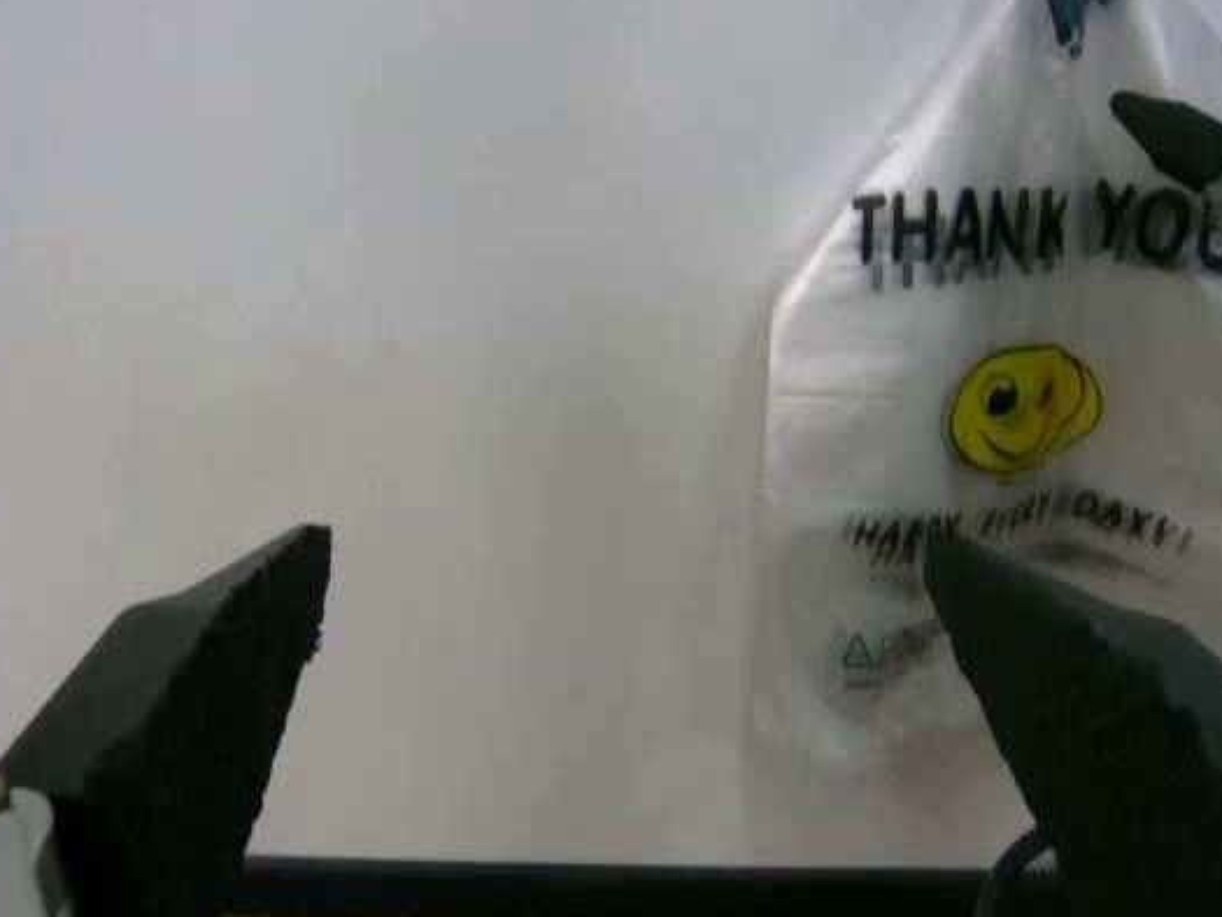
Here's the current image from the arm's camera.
point-to-point distance the yellow smiley @ column 1025, row 403–the bag @ column 1025, row 357: 2.1 cm
estimated width of the yellow smiley: 8.6 cm
